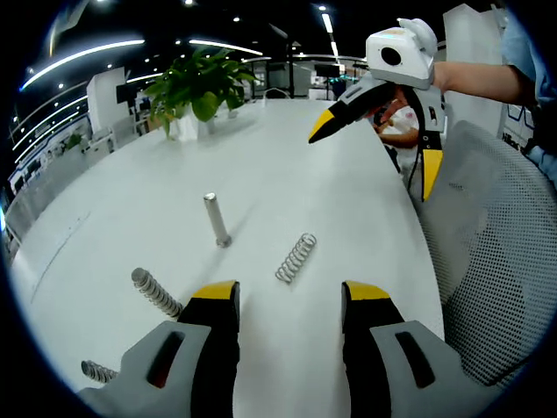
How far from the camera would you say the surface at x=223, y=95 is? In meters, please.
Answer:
0.470 m
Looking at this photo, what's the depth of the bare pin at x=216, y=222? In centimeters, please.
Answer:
16.6 cm
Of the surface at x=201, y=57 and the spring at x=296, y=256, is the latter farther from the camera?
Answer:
no
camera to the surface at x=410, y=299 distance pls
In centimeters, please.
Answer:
11.7 cm
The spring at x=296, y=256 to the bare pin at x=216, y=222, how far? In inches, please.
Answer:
3.1 in
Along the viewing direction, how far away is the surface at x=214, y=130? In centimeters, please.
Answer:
58.7 cm
